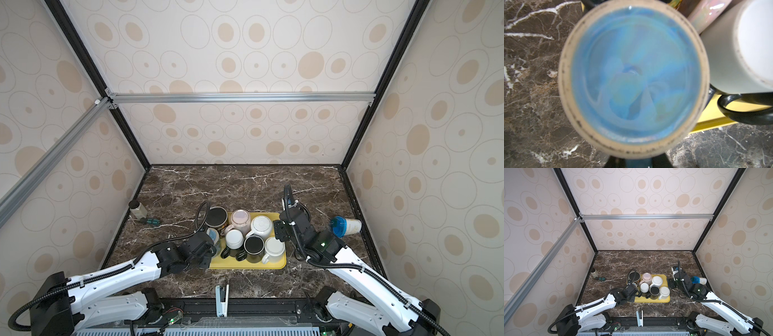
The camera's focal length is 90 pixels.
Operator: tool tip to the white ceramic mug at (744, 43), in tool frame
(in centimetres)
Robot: right: 7.3, then up: 8.2, then forward: 0.6
